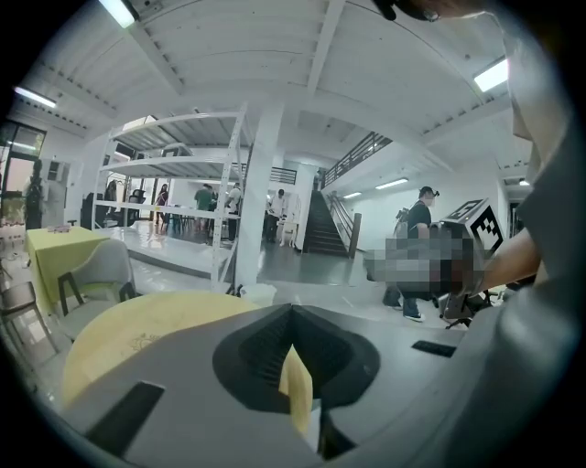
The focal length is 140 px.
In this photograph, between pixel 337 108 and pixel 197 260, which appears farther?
pixel 337 108

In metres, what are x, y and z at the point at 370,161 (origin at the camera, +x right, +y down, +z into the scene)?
(2.032, -1.881, 3.117)

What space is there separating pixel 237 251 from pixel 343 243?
3.646 metres

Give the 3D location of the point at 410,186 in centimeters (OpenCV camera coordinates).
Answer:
(338.9, -134.5, 315.4)

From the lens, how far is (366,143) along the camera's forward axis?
3.596 meters

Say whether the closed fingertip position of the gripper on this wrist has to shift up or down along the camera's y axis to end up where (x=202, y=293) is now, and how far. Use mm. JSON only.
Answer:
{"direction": "down", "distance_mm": 195}

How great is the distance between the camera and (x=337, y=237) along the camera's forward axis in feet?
14.643

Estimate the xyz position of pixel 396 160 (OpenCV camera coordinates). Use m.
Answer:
(2.204, -1.551, 2.351)

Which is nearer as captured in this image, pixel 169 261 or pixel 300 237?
pixel 169 261

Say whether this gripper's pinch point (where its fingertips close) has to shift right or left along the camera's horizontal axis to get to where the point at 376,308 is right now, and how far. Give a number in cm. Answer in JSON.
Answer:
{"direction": "right", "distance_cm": 122.3}

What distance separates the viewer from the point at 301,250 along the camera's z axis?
11.704ft

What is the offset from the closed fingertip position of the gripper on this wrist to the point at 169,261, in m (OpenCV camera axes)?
(-1.048, 0.197, 0.808)

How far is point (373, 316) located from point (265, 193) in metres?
2.044

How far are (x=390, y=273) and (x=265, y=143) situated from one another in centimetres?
166.9

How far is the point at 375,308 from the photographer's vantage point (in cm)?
170.4

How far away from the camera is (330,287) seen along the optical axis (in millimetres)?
1750

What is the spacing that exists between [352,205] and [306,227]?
3.322 metres

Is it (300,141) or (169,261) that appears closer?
(169,261)

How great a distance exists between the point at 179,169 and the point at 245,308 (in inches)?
61.24

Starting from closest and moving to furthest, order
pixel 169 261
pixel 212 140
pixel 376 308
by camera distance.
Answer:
pixel 169 261
pixel 212 140
pixel 376 308

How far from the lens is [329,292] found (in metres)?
1.757

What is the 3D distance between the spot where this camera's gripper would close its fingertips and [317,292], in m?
1.818

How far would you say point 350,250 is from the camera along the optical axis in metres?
3.744

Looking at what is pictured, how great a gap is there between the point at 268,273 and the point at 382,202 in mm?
4588

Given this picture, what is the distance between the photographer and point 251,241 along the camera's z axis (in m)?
1.447

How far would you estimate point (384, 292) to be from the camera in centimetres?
186.8

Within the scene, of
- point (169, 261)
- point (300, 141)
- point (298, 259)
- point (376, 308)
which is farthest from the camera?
point (300, 141)
